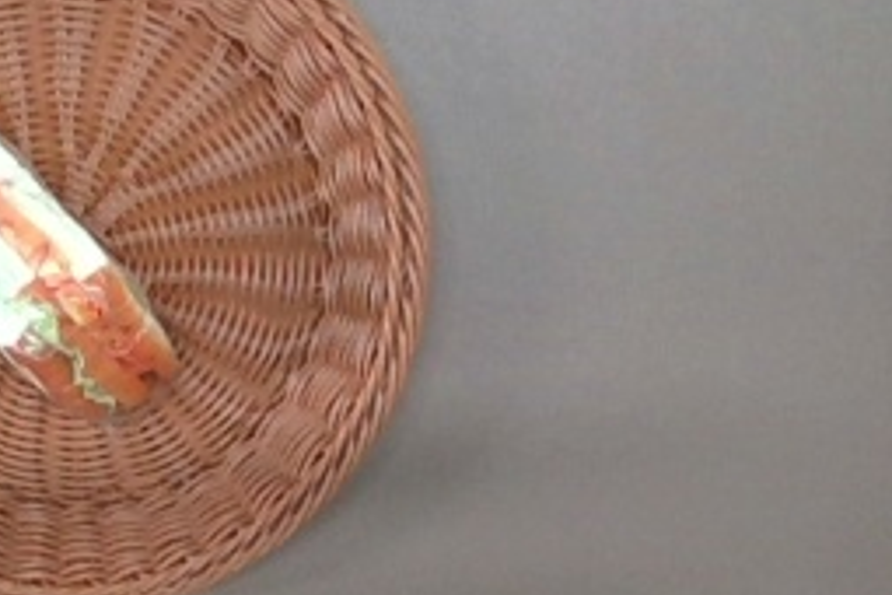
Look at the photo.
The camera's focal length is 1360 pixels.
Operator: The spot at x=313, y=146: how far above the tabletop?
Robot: about 1.5 cm
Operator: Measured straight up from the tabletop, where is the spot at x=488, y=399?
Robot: about 0.0 cm
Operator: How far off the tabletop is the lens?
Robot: about 58.3 cm
